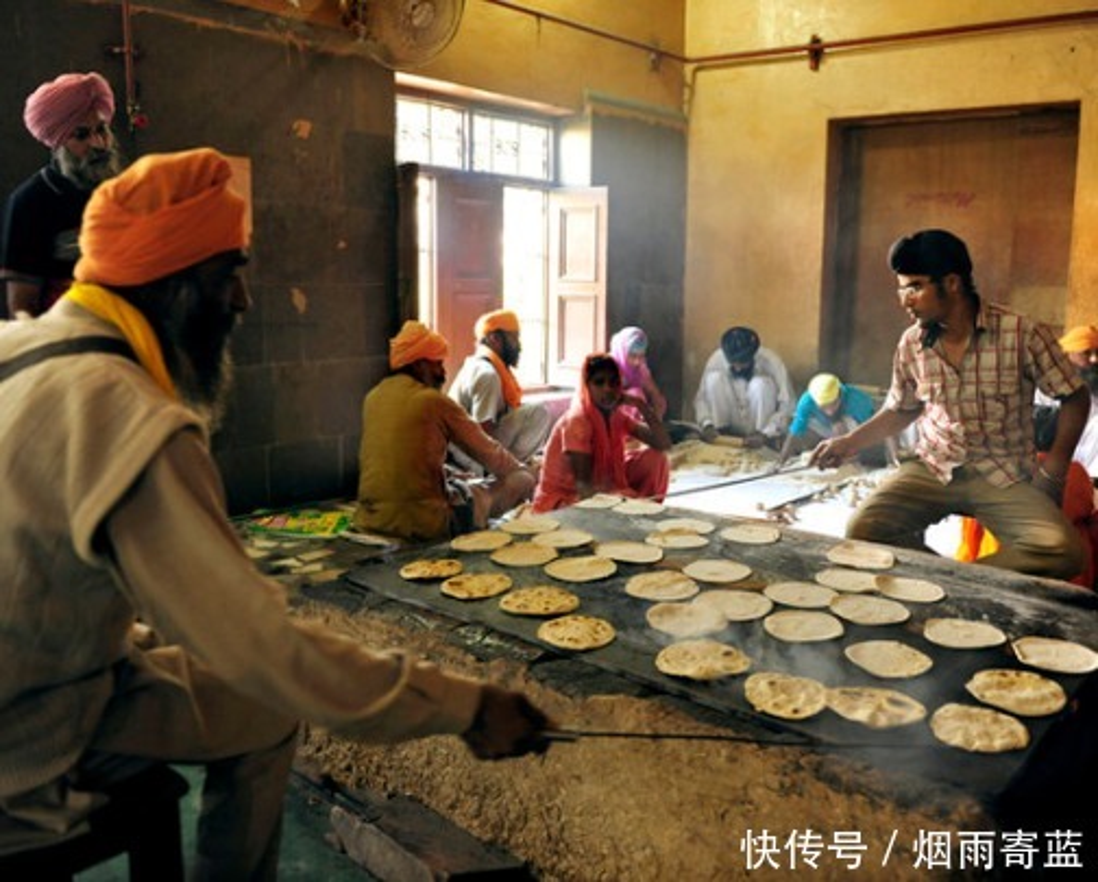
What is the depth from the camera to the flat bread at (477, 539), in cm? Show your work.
Edge pixels: (449, 544), (512, 539)
Actual size parallel to the image plane ≈ 22.9 cm
Apparent size = √((512 - 449)² + (544 - 539)²) = 63 px
Focal length ≈ 970 px
Depth = focal length × actual size / apparent size = 970 × 22.9 / 63 = 352.6 cm
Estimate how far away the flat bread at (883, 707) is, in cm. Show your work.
Edge pixels: (827, 704), (926, 711)
Actual size parallel to the image plane ≈ 22.5 cm
Apparent size = √((926 - 827)² + (711 - 704)²) = 99 px
Depth = focal length × actual size / apparent size = 970 × 22.5 / 99 = 220.5 cm
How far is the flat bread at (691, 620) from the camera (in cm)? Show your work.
Edge pixels: (646, 621), (725, 618)
Actual size parallel to the image plane ≈ 22.1 cm
Apparent size = √((725 - 646)² + (621 - 618)²) = 79 px
Depth = focal length × actual size / apparent size = 970 × 22.1 / 79 = 271.4 cm
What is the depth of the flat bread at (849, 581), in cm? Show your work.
Edge pixels: (814, 576), (877, 585)
Actual size parallel to the image plane ≈ 19.8 cm
Apparent size = √((877 - 814)² + (585 - 576)²) = 64 px
Depth = focal length × actual size / apparent size = 970 × 19.8 / 64 = 300.1 cm
